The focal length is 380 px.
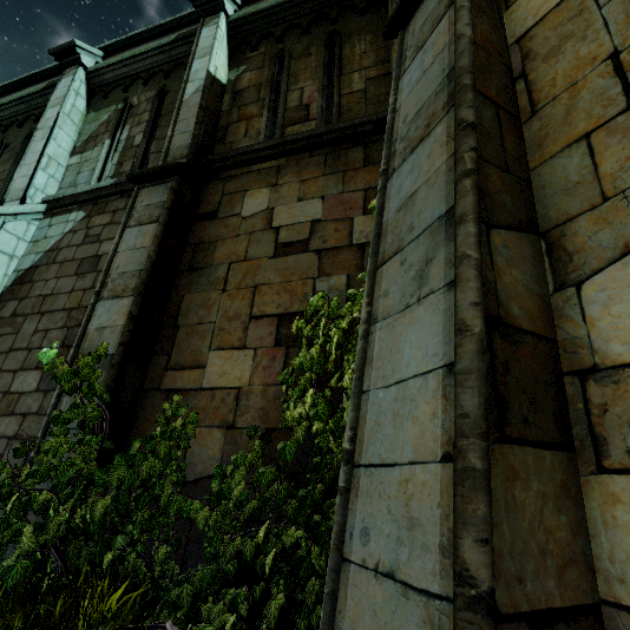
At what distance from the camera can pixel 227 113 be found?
6.86m

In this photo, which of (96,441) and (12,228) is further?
(12,228)

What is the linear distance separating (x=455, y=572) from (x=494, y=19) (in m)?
3.71

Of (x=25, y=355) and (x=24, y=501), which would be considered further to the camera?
(x=25, y=355)

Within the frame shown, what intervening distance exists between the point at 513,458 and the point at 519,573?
0.38 m

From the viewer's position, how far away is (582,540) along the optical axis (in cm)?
145

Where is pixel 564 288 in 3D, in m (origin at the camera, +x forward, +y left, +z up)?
(1.89, -1.29, 0.14)

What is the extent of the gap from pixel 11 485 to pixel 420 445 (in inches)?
143

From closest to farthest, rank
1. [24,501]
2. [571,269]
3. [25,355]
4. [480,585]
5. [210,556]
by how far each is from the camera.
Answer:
[480,585] → [571,269] → [210,556] → [24,501] → [25,355]

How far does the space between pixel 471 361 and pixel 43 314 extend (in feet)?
21.3

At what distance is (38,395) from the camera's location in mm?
5068

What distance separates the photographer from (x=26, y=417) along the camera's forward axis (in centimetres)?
495

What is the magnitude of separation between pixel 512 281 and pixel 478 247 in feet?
1.23

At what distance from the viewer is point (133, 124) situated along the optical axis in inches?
305

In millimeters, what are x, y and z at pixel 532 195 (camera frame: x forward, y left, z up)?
(2228, -1317, 720)

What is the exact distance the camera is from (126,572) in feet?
9.61

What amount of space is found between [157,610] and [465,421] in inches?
121

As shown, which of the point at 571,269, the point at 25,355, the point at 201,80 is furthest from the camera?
the point at 201,80

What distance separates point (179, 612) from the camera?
103 inches

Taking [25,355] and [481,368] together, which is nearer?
[481,368]

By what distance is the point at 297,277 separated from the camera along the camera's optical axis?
15.0 ft

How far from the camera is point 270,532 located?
9.72ft

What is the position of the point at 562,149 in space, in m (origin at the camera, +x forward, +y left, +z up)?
(2.17, -1.46, 0.97)
